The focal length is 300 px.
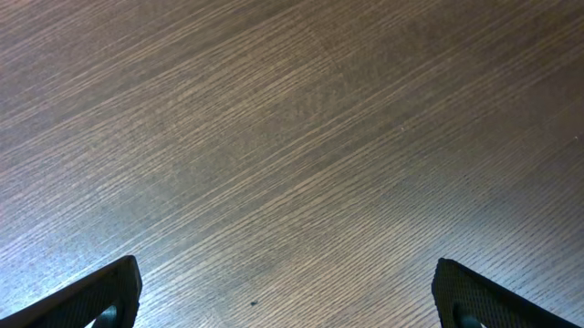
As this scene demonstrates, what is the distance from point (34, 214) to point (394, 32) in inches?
11.73

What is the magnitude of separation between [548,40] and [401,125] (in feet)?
0.46

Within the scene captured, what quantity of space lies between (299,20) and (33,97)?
0.21 meters

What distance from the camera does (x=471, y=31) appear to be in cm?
23.1

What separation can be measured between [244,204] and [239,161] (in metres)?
0.03

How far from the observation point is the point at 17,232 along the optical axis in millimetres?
206

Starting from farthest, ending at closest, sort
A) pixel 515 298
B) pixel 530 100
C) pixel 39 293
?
pixel 530 100
pixel 39 293
pixel 515 298

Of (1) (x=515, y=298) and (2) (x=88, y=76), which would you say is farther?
(2) (x=88, y=76)

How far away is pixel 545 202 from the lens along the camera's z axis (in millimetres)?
217

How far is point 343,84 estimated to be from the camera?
0.22 metres

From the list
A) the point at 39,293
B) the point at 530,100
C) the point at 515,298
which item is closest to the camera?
the point at 515,298

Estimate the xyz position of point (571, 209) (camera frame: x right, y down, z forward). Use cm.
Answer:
(20.8, 3.4, 21.7)

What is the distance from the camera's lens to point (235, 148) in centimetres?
21.6

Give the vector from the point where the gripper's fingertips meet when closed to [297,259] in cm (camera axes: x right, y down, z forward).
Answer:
(0.6, 3.3, 11.4)

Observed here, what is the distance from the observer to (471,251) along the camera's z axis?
0.695ft

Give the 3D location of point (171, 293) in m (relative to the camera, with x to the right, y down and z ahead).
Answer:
(-0.082, 0.091, 0.204)

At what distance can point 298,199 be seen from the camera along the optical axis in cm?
21.3

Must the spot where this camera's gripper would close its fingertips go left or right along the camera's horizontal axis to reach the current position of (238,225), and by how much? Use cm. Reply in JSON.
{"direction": "left", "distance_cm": 3.6}

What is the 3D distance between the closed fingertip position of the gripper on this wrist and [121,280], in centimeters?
4.9

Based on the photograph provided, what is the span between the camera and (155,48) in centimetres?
22.3

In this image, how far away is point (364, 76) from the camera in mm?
225

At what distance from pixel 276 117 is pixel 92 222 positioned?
0.15 m

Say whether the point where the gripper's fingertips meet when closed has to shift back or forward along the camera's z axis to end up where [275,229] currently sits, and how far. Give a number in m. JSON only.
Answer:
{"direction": "forward", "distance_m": 0.116}

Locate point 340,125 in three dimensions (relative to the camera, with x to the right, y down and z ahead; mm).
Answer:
(38, -28, 220)

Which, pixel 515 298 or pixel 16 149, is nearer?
pixel 515 298

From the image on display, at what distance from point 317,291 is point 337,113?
129mm
